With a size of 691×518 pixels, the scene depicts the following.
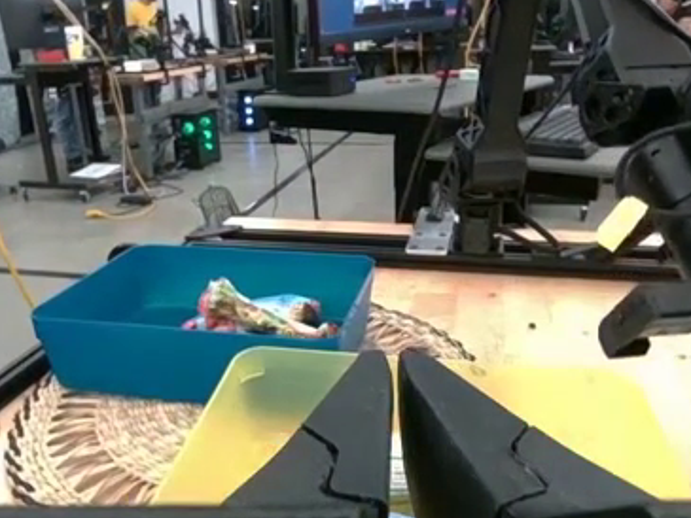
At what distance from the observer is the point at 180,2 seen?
190.81 inches

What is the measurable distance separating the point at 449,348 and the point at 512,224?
0.275m

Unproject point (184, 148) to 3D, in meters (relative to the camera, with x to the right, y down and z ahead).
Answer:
(-1.264, -0.868, 4.779)

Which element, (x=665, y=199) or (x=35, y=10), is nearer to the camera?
(x=665, y=199)

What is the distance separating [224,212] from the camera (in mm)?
2212

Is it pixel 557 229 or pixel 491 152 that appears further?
pixel 557 229

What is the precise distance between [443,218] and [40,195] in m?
4.164

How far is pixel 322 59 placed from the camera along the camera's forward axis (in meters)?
1.281

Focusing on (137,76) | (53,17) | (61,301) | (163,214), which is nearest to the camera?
(61,301)

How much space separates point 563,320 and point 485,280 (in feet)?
0.388

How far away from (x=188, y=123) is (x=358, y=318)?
4539 mm

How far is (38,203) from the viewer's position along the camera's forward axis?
13.562ft

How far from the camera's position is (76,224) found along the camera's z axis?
3.659m

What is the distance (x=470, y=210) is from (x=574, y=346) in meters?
0.229

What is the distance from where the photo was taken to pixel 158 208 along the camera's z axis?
3.880 m

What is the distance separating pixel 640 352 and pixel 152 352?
1.087ft

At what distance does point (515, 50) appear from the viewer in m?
0.619

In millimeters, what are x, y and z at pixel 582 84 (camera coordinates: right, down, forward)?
(169, -125, 441)

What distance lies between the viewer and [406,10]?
135.2cm

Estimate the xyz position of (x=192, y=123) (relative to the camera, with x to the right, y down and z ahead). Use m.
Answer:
(-1.195, -1.052, 4.738)

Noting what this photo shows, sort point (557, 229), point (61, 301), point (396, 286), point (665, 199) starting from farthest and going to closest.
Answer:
point (557, 229)
point (396, 286)
point (61, 301)
point (665, 199)

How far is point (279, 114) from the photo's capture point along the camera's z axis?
4.244ft

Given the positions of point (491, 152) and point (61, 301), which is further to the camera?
point (491, 152)
